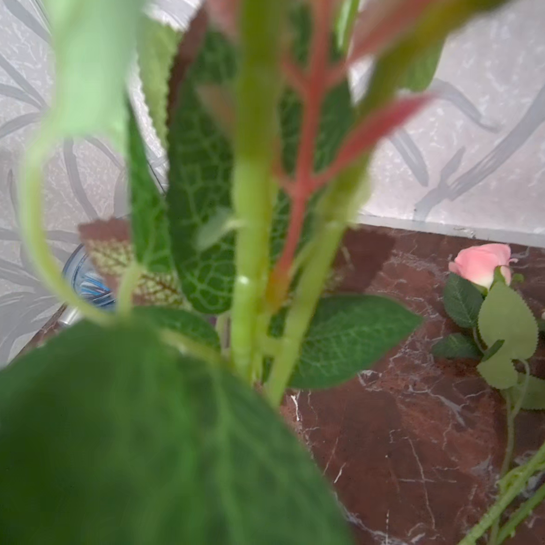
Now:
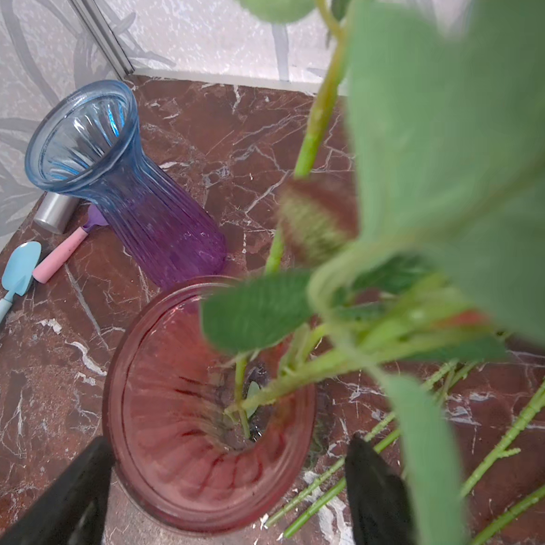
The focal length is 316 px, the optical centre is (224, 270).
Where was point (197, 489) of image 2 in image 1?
out of view
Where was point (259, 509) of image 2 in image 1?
out of view
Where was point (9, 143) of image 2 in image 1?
[48, 251]
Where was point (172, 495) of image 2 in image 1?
out of view
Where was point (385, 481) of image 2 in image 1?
on the gripper
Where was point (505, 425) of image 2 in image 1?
out of view
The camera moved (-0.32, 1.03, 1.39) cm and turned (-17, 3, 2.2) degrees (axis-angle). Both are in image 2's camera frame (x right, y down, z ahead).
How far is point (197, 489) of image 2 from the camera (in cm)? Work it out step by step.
Match in image 1: out of view, so can't triangulate
Depth by eye ≈ 13.5 cm
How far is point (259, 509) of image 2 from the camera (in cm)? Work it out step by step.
Match in image 1: out of view, so can't triangulate
Depth by eye ≈ 11.6 cm
